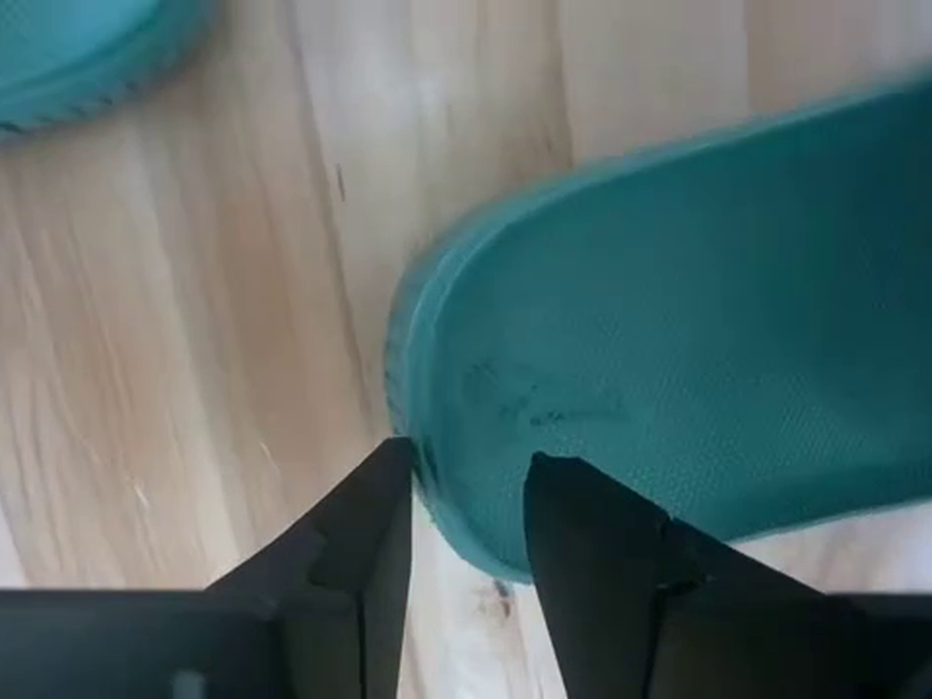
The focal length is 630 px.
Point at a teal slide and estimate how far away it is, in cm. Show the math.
Location: (723, 319)
Endpoints: (694, 141), (762, 531)
Apparent size = √((762 - 694)² + (531 - 141)²) = 396 px
True size ≈ 9.2 cm
Distance from the camera = focal length × true size / apparent size = 630 × 9.2 / 396 = 14.6 cm
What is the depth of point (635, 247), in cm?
13.0
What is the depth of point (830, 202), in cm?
13.4
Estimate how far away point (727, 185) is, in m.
0.131
